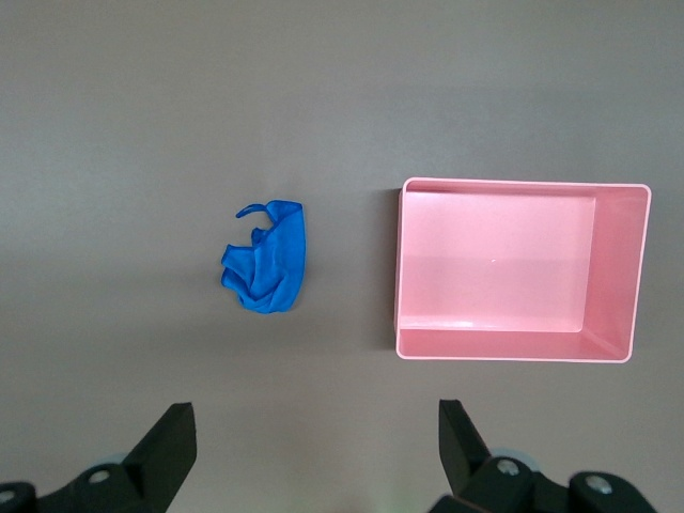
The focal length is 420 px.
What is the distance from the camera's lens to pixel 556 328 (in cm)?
65.5

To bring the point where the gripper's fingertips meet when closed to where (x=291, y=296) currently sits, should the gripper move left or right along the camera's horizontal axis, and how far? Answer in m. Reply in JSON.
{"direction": "left", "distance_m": 0.070}

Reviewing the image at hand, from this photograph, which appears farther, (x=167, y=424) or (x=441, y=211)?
(x=441, y=211)

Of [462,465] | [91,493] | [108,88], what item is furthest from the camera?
[108,88]

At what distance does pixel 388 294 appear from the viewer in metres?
0.650

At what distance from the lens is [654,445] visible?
68.5 cm

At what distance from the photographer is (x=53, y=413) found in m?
0.681

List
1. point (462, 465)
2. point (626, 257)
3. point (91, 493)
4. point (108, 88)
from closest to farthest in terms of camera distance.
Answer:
point (91, 493)
point (462, 465)
point (626, 257)
point (108, 88)

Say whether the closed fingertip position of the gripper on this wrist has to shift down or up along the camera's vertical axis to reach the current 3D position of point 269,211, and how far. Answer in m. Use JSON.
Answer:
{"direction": "up", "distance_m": 0.131}

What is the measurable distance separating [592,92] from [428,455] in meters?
0.625

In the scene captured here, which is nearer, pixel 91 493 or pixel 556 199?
pixel 91 493

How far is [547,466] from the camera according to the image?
0.691 m

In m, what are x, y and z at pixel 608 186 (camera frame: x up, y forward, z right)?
(0.095, 0.541, 0.349)

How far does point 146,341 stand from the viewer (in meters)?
0.663

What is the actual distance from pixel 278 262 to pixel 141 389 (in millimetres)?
321

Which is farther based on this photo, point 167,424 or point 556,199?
point 556,199

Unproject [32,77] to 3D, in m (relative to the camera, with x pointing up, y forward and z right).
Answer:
(0.267, 0.606, -0.461)

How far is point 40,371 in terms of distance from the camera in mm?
670

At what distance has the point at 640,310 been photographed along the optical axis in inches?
25.65

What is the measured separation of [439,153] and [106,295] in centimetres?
56.5

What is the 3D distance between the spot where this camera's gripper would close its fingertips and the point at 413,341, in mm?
468

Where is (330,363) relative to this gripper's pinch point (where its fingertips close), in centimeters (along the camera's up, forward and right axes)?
(-11.1, 50.4, -1.1)

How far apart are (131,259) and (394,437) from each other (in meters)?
0.513

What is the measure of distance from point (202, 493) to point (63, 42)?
2.441 ft

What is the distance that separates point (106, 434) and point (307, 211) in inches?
19.86

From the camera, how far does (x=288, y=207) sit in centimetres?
62.3

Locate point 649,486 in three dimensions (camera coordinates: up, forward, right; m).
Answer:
(-0.387, 0.695, 0.516)
